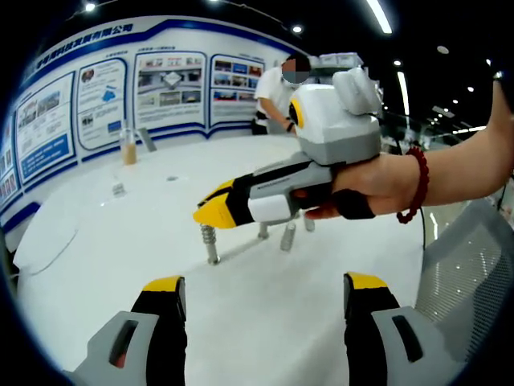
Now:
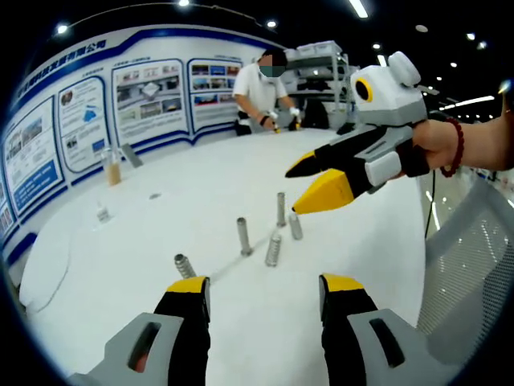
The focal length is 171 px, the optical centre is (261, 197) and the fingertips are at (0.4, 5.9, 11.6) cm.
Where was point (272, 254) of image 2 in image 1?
[287, 241]
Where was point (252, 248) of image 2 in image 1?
[268, 233]
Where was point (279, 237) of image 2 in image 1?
[294, 227]
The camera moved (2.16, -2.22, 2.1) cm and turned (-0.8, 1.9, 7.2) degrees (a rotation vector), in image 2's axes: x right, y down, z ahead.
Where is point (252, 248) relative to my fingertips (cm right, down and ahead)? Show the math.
In image 1: (268, 233)
Lens distortion: too large to triangulate
Estimated depth: about 23.9 cm
Right of the camera: about -1.3 cm
Down from the camera: about 7.5 cm
From the fingertips = (right, down, depth) - fingertips = (-1.3, 7.5, 23.9) - (0.4, 5.9, 11.6) = (-1.7, 1.6, 12.3) cm
Between the fingers? no
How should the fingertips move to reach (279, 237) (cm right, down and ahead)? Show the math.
In image 1: (294, 227)
Lens distortion: small
Without the rotation = (294, 227) rotated by (0.8, -1.9, -7.2) degrees = (291, 220)
Disparity in y = 220 - 237 = -17 px
Pixels from centre = 220 - 197 = 23 px
Depth = (focal length * move down - pixels from centre * move ahead) / disparity = (171 * (-2.22) - 23 * 2.1) / (-17) = (-379.62 - 48.3) / (-17) = -427.92 / (-17) = 25.2 cm
Right of the camera: about 2.8 cm
Down from the camera: about 6.1 cm
From the fingertips = (right, down, depth) - fingertips = (2.8, 6.1, 25.2) - (0.4, 5.9, 11.6) = (2.4, 0.2, 13.6) cm
Between the fingers? no
